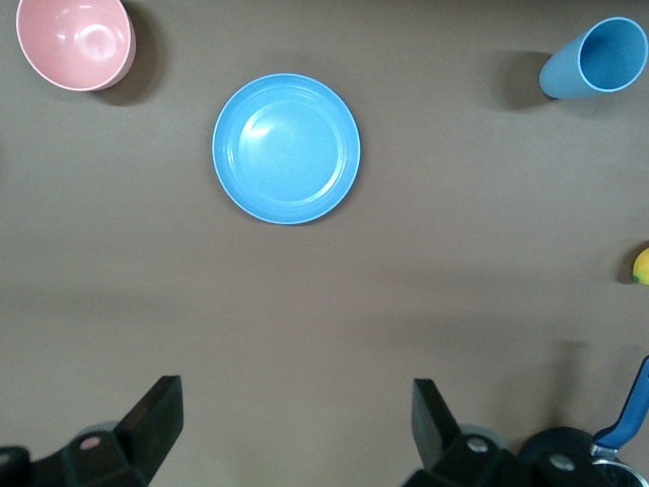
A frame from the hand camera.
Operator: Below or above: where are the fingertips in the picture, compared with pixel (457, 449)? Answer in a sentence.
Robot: The fingertips appear above pixel (457, 449) in the picture.
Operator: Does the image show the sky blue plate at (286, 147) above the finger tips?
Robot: Yes.
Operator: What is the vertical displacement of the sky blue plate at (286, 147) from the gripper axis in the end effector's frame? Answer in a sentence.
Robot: In the wrist view, the vertical jog that puts the tool tip in line with the sky blue plate at (286, 147) is 14.9 cm up.
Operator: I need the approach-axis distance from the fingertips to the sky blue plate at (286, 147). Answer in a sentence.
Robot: The axial distance from the jaws to the sky blue plate at (286, 147) is 40.0 cm.
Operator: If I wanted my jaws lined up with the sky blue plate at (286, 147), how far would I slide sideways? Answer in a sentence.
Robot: Centering the tool tip on the sky blue plate at (286, 147) calls for a sideways translation of 4.2 cm to the left.
